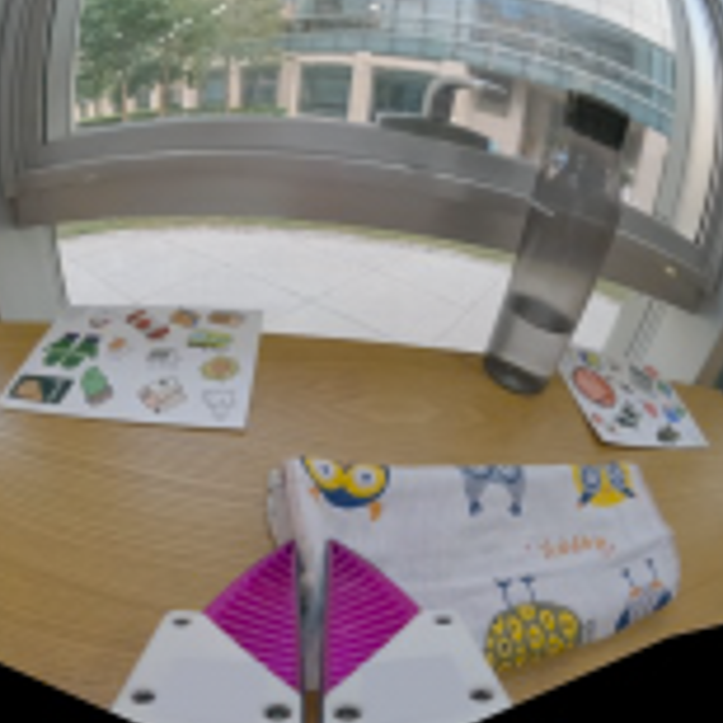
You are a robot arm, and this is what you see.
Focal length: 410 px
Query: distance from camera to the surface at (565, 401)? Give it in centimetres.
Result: 36.5
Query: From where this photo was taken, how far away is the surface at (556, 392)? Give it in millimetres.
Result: 374
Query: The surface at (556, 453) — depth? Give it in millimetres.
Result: 306
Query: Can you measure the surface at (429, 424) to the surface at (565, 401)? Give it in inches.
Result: 6.3
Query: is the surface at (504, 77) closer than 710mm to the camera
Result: yes
